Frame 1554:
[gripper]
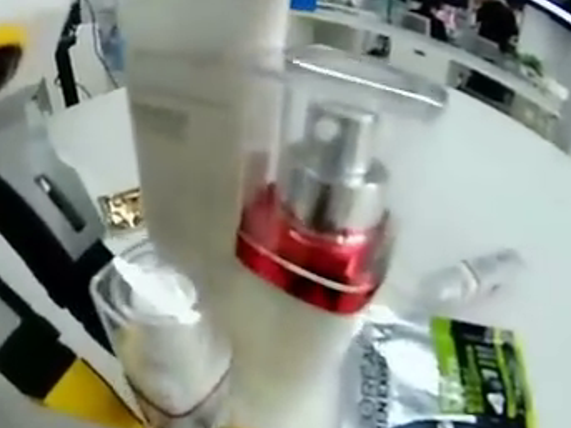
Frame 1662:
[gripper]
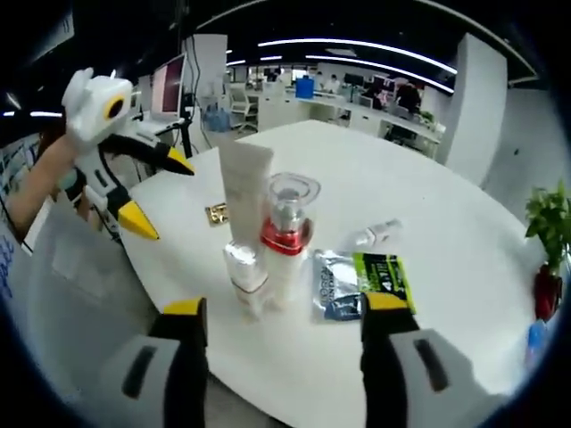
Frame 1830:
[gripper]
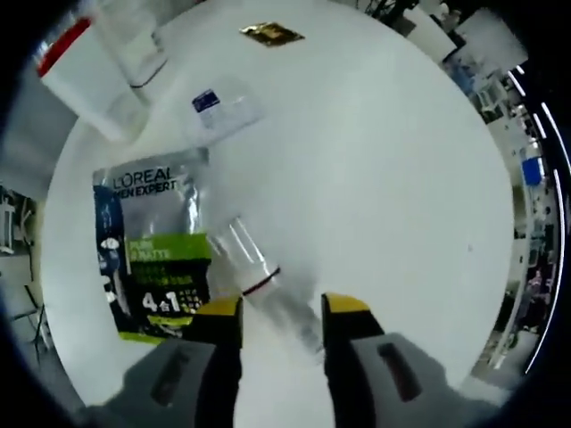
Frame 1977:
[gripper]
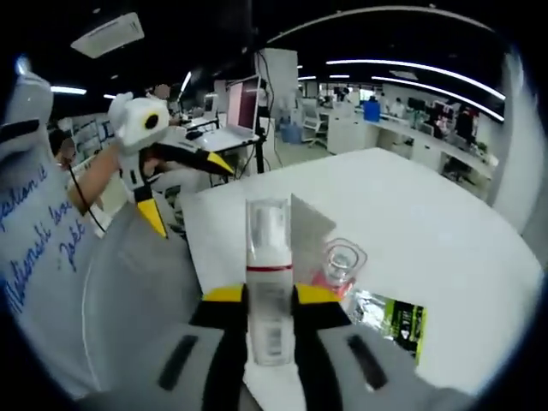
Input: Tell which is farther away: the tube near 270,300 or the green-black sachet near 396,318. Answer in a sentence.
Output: Comparing how far the tube near 270,300 and the green-black sachet near 396,318 are from the camera, the farther is the green-black sachet.
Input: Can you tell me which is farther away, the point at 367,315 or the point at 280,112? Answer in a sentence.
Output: Given the point at 367,315 and the point at 280,112, the farther one from the lens is the point at 280,112.
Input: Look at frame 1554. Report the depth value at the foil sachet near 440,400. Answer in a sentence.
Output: The camera's distance to the foil sachet near 440,400 comes out to 6.9 in.
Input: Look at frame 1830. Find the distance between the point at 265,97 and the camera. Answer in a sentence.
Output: From the lens, the point at 265,97 is about 5.6 in away.
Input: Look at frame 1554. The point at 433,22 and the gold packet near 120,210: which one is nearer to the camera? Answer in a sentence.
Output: Of the point at 433,22 and the gold packet near 120,210, the lower depth value goes to the gold packet near 120,210.
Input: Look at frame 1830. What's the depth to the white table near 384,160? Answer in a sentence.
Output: Looking through the camera, the white table near 384,160 is about 6.1 in away.
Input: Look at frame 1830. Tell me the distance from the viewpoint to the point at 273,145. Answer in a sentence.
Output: The camera's distance to the point at 273,145 comes out to 5.4 in.
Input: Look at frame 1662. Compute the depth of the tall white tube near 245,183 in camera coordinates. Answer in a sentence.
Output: The tall white tube near 245,183 sits 5.8 in from the camera.
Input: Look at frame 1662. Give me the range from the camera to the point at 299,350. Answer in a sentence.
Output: The camera's distance to the point at 299,350 comes out to 6.8 in.
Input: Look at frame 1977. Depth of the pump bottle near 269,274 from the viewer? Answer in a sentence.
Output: The camera is separated from the pump bottle near 269,274 by 3.8 in.
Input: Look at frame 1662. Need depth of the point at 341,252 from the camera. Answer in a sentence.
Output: The image puts the point at 341,252 at a depth of 11.2 in.
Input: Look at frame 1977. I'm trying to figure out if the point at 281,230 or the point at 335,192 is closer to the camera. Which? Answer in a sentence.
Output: The nearer to the camera, of the point at 281,230 and the point at 335,192, is the point at 281,230.
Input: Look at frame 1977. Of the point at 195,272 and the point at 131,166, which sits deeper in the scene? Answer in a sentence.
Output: Measured from the camera, the farther of the point at 195,272 and the point at 131,166 is the point at 195,272.
